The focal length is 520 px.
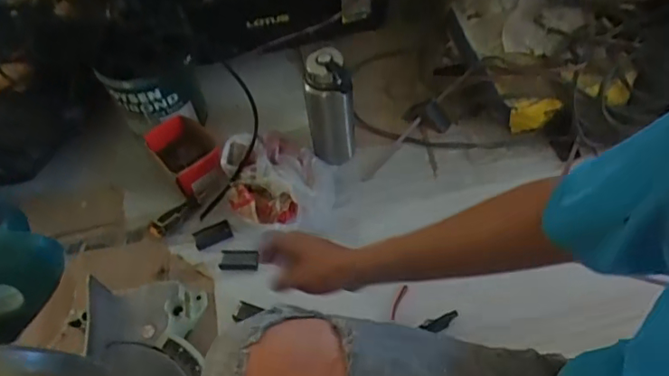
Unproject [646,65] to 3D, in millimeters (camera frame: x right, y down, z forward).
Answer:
(675, -265, 1133)

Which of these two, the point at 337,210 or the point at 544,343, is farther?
the point at 337,210

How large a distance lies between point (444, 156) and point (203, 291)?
21.77 inches

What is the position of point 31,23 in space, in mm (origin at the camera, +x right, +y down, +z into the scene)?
(-629, -342, 1088)

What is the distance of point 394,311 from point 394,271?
31.0cm

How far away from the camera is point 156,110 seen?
3.390ft

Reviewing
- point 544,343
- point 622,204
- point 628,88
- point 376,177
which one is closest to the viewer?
point 622,204

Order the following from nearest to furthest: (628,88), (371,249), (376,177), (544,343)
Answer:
(371,249)
(544,343)
(376,177)
(628,88)

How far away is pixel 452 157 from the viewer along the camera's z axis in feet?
3.626

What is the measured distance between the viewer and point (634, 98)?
1.122 metres

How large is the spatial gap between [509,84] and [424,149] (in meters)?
0.227

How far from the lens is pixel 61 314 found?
3.153 ft

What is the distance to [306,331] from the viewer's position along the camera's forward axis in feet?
1.326

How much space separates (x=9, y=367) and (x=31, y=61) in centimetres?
87.8

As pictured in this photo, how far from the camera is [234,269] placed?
37.22 inches

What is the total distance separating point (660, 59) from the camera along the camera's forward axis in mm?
1143

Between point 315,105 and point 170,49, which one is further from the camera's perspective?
point 170,49

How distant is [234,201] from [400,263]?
0.509 meters

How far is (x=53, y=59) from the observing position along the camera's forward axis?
42.90 inches

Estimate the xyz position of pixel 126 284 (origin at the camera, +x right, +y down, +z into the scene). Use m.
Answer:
(-0.388, 0.179, 0.975)

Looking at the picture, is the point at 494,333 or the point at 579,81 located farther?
the point at 579,81

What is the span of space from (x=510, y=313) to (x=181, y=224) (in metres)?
0.616

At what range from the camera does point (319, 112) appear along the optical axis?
3.199 ft
